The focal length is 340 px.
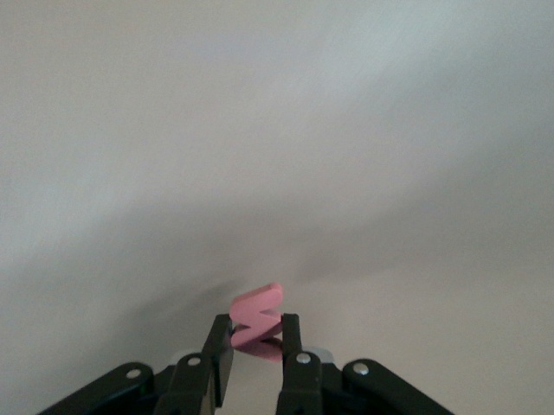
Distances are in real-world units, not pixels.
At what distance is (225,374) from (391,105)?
181mm

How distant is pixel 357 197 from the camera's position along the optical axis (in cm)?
22.3

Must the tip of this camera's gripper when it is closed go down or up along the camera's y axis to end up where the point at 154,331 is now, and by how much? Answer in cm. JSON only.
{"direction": "down", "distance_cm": 2.8}

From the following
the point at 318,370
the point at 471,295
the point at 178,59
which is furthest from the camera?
the point at 471,295

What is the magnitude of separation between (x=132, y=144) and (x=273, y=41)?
0.365 feet

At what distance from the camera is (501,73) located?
0.21 meters

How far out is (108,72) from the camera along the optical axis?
0.21 meters

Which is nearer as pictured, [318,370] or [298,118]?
[318,370]

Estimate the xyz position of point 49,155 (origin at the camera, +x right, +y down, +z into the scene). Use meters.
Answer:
(-0.150, -0.035, 0.217)

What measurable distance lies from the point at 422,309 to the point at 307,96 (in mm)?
168

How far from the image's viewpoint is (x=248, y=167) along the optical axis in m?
0.22

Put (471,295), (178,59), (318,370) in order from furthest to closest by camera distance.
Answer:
1. (471,295)
2. (178,59)
3. (318,370)

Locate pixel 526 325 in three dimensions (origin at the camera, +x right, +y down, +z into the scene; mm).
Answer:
(179, 85, 240)

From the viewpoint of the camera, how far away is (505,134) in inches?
8.55

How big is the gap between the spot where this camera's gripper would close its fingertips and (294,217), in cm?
8.4

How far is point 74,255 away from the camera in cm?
22.8

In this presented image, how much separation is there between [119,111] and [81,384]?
0.20 m

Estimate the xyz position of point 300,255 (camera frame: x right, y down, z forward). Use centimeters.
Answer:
(1.5, 3.2, 23.0)

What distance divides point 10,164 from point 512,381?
1.262ft

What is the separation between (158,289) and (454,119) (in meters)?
0.23

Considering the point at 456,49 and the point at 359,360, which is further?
the point at 456,49

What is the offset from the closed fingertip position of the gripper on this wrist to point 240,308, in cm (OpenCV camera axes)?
(-0.6, -1.6, -1.5)

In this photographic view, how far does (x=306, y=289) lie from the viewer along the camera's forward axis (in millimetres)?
234

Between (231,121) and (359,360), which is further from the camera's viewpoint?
(231,121)

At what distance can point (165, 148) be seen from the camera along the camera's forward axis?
0.710ft

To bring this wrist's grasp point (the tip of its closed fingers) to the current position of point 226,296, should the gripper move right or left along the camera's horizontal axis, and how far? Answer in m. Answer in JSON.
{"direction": "left", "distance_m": 0.026}

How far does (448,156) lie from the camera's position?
8.62 inches
